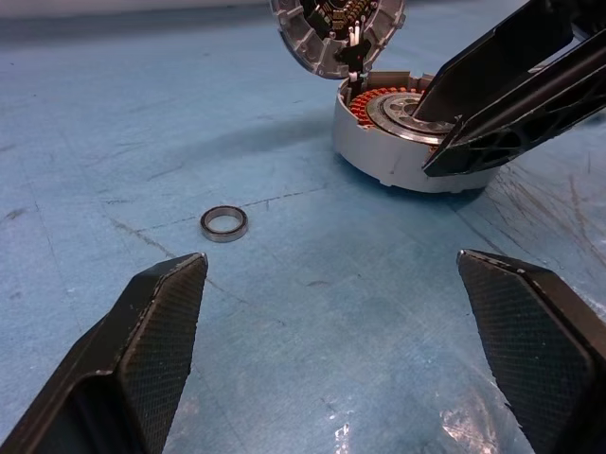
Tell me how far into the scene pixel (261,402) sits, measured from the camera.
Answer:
The depth is 11.5 cm.
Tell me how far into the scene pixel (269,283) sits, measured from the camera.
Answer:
The depth is 15.0 cm.
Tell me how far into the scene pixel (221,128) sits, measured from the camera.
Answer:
The depth is 24.9 cm.
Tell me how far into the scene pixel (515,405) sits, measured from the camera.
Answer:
The depth is 7.9 cm.
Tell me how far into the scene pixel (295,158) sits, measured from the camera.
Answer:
The depth is 22.5 cm.
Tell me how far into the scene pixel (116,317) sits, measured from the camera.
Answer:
The depth is 6.8 cm.
